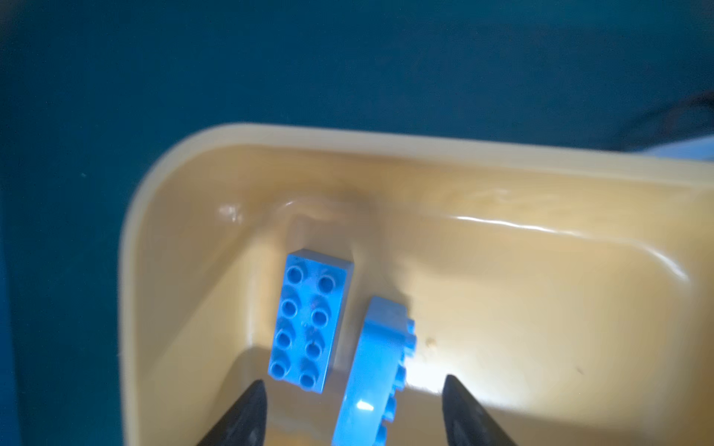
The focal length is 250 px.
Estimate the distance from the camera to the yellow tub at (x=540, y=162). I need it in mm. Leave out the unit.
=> 65
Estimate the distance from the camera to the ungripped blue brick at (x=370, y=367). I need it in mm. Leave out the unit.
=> 107
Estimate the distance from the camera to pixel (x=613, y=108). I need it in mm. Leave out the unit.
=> 112
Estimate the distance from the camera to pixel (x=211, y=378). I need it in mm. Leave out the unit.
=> 134
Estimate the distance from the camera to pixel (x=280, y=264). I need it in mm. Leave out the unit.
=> 148
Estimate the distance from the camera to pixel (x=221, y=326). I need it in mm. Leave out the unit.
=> 136
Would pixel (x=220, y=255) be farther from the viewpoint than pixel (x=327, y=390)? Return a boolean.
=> false
